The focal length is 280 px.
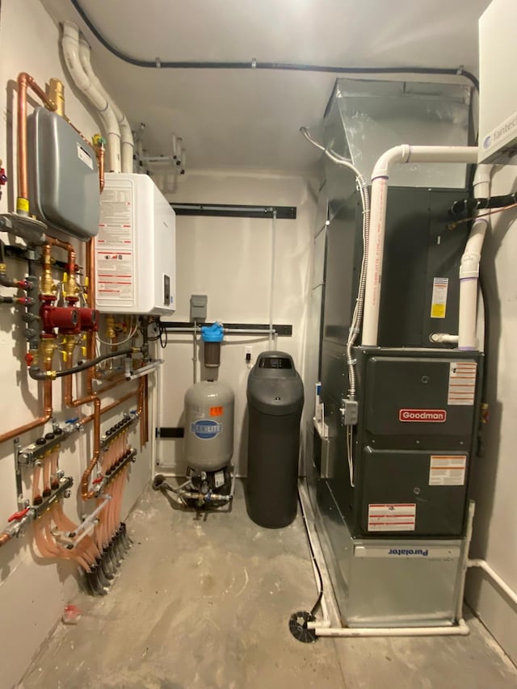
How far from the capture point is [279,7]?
115 centimetres

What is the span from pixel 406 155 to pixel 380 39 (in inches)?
23.3

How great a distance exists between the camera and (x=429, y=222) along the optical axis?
4.25 feet

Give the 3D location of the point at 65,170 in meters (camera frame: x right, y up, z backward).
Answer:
(-0.72, 0.64, -1.04)

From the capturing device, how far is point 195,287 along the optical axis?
2.43m

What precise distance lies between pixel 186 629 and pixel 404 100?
2777mm

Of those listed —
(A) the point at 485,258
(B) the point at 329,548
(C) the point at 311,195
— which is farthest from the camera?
(C) the point at 311,195

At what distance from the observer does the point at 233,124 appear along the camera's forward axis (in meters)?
1.84

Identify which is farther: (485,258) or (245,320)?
(245,320)

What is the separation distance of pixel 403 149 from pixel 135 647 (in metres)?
2.40

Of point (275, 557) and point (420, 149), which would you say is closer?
point (420, 149)

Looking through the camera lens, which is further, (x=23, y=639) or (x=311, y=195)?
(x=311, y=195)

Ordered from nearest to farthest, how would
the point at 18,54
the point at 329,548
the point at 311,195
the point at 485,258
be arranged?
1. the point at 18,54
2. the point at 485,258
3. the point at 329,548
4. the point at 311,195

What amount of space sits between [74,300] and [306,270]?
5.84 feet

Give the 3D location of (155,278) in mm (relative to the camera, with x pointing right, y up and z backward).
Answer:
(-558, 359, -1522)

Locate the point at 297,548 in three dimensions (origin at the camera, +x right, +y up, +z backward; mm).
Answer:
(246, -1277, -1762)

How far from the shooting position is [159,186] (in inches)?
92.1

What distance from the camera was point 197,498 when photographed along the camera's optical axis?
2.03 m

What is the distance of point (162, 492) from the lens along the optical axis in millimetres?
2287

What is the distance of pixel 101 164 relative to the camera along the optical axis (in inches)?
53.3

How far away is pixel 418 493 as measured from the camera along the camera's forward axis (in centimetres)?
126

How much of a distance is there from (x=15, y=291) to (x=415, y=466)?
5.79 ft

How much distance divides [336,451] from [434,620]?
2.75ft
